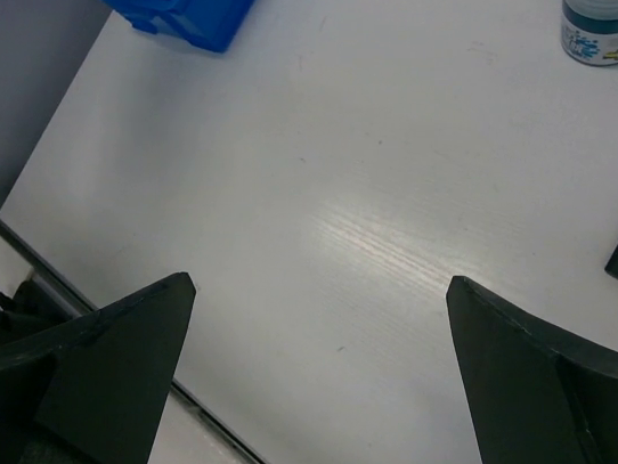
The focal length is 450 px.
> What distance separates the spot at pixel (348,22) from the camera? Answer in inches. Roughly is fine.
18
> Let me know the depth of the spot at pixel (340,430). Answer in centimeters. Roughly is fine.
34
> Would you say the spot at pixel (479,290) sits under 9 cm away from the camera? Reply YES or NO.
NO.
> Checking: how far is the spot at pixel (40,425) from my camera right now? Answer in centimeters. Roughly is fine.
8
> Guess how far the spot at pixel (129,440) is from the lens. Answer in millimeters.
110
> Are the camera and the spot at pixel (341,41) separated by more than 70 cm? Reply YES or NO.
NO.
